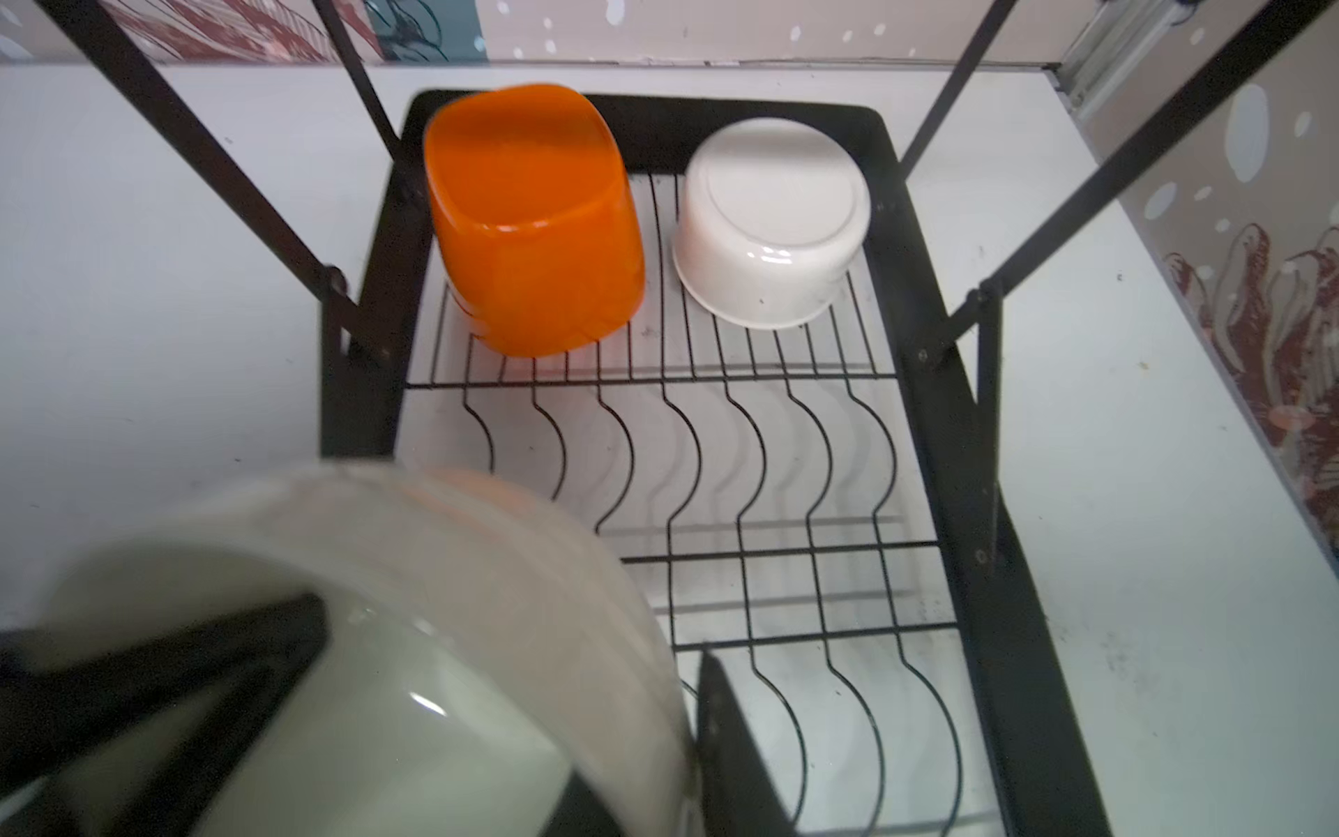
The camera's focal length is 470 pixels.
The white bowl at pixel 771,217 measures 0.096 m across.
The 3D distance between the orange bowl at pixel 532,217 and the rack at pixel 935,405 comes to 0.212 m.
